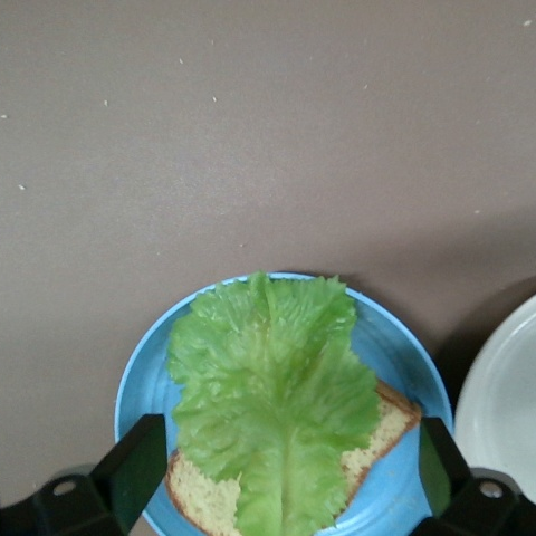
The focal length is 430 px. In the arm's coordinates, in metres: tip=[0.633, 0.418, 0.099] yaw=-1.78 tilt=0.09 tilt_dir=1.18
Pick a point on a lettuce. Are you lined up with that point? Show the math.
Lettuce: pixel (279, 396)
Going straight down, the gripper lands at: (315, 367)
Gap right in the picture ≈ -0.021 m
Gap up in the picture ≈ -0.019 m
Picture right, in the arm's axes = (cos(yaw), sin(yaw)) = (cos(-1.78), sin(-1.78)) = (-0.208, -0.978)
Picture up, in the arm's axes = (-sin(yaw), cos(yaw)) = (0.978, -0.208)
Move = gap right × picture right + gap up × picture up = -0.021 × (-0.208, -0.978) + (-0.019) × (0.978, -0.208) = (-0.014, 0.024) m
New position = tip + move = (0.633, 0.418) + (-0.014, 0.024) = (0.619, 0.442) m
Length of the move = √((-0.014)² + 0.024²) = 0.028 m
Lined up (within 0.02 m)? 0.028 ≥ 0.02, so no
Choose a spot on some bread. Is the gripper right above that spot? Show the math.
Bread: pixel (204, 501)
Going straight down, the gripper lands at: (315, 367)
Gap right in the picture ≈ -0.071 m
Gap up in the picture ≈ -0.091 m
Picture right, in the arm's axes = (cos(yaw), sin(yaw)) = (cos(-1.78), sin(-1.78)) = (-0.208, -0.978)
Picture up, in the arm's axes = (-sin(yaw), cos(yaw)) = (0.978, -0.208)
Move = gap right × picture right + gap up × picture up = -0.071 × (-0.208, -0.978) + (-0.091) × (0.978, -0.208) = (-0.074, 0.088) m
New position = tip + move = (0.633, 0.418) + (-0.074, 0.088) = (0.559, 0.506) m
Length of the move = √((-0.074)² + 0.088²) = 0.115 m
Lined up (within 0.02 m)? 0.115 ≥ 0.02, so no
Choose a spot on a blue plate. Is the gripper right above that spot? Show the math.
Blue plate: pixel (388, 505)
Going straight down, the gripper lands at: (315, 367)
Gap right in the picture ≈ 0.042 m
Gap up in the picture ≈ -0.101 m
Picture right, in the arm's axes = (cos(yaw), sin(yaw)) = (cos(-1.78), sin(-1.78)) = (-0.208, -0.978)
Picture up, in the arm's axes = (-sin(yaw), cos(yaw)) = (0.978, -0.208)
Move = gap right × picture right + gap up × picture up = 0.042 × (-0.208, -0.978) + (-0.101) × (0.978, -0.208) = (-0.108, -0.020) m
New position = tip + move = (0.633, 0.418) + (-0.108, -0.020) = (0.525, 0.398) m
Length of the move = √((-0.108)² + (-0.020)²) = 0.110 m
Lined up (within 0.02 m)? 0.110 ≥ 0.02, so no
